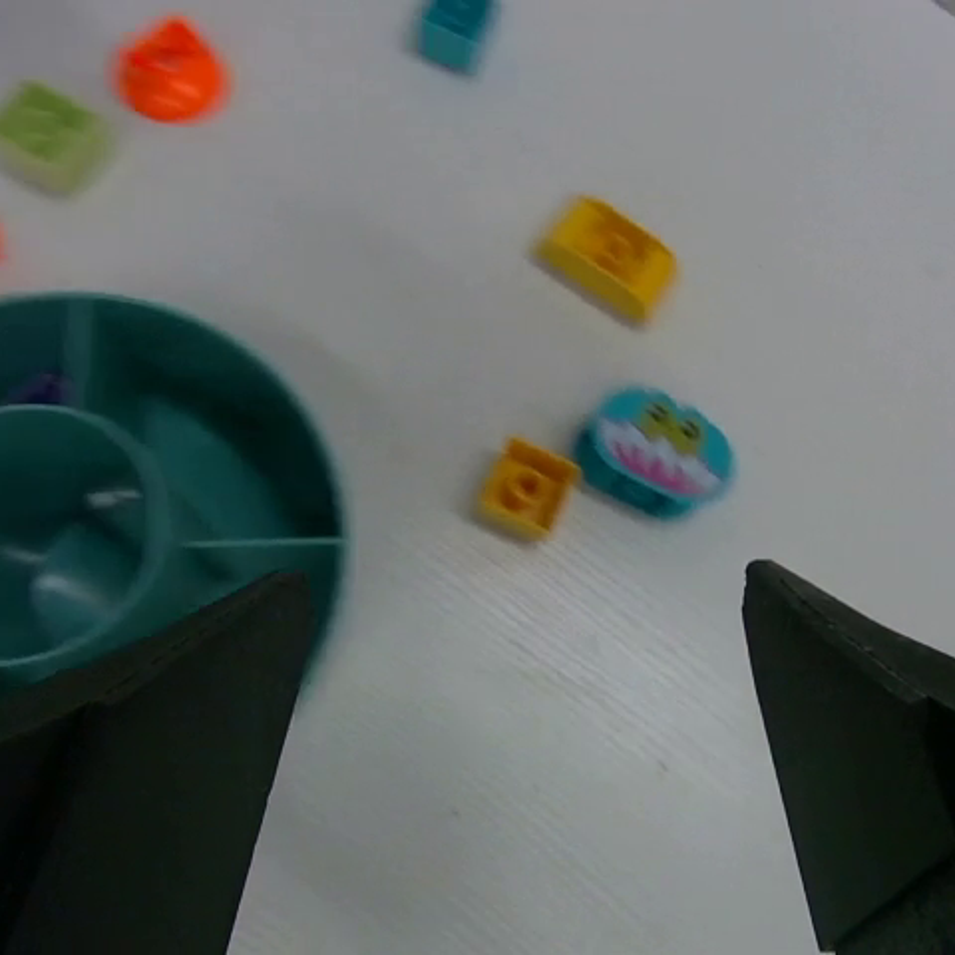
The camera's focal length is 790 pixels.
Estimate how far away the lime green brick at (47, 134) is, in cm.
32.3
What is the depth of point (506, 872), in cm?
29.4
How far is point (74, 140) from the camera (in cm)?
31.1
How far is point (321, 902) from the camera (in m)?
0.278
